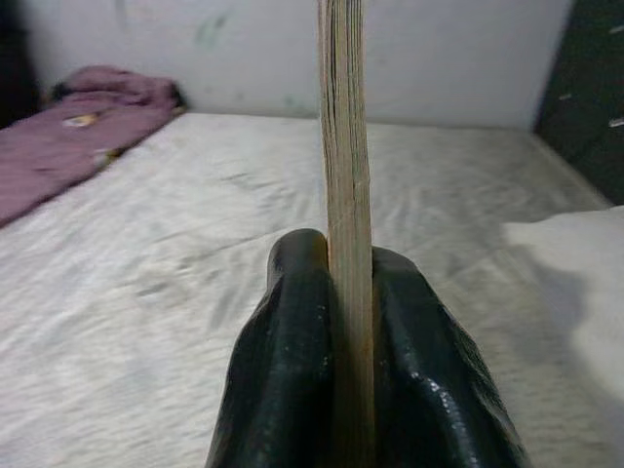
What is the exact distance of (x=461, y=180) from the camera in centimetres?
102.4

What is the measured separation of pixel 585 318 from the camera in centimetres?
49.8

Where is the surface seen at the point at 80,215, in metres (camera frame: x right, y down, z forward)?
(-0.503, -0.036, 0.851)

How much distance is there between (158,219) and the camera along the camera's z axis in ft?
2.760

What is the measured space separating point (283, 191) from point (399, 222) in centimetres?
29.0

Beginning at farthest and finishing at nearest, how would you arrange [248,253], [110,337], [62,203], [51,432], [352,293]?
[62,203]
[248,253]
[110,337]
[51,432]
[352,293]

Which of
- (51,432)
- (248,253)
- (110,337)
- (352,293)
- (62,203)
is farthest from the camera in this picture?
(62,203)

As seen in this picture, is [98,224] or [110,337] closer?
[110,337]

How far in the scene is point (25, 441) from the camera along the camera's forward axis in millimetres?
442

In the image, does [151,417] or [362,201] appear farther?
[151,417]

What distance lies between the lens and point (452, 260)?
738 millimetres

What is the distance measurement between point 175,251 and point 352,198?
723mm

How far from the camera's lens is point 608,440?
1.432 ft

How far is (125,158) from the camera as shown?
3.668ft

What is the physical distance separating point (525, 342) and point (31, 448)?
64.3cm

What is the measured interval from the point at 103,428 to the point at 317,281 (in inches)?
19.72

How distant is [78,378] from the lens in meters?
0.510

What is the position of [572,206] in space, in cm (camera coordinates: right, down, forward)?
(60.9, -6.2, 91.7)

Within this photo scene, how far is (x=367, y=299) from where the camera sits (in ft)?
0.243

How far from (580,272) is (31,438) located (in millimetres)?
718

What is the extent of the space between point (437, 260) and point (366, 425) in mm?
702

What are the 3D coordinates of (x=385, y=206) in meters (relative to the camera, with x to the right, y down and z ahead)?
(0.166, -0.061, 0.904)

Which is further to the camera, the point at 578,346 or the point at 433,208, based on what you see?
the point at 433,208
